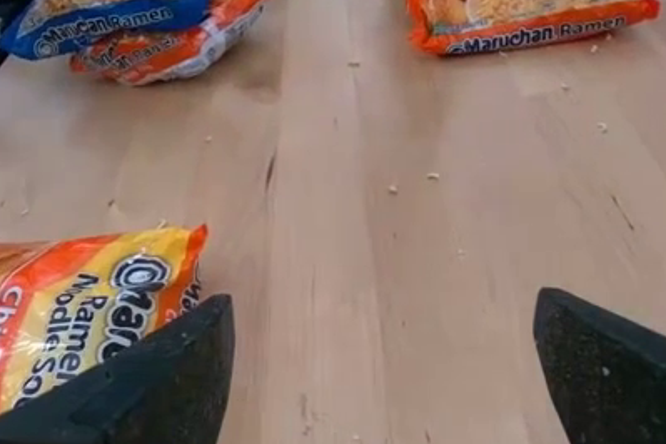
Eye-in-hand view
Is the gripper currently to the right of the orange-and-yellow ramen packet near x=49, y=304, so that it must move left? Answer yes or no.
Yes
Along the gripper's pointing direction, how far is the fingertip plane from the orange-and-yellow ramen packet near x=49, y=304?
Measured along the approach axis, the fingertips are short of the orange-and-yellow ramen packet near x=49, y=304 by 76mm.
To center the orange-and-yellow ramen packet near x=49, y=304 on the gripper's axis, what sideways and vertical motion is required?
Aligning the claw with the orange-and-yellow ramen packet near x=49, y=304 in gripper coordinates takes 112mm left and 36mm down.
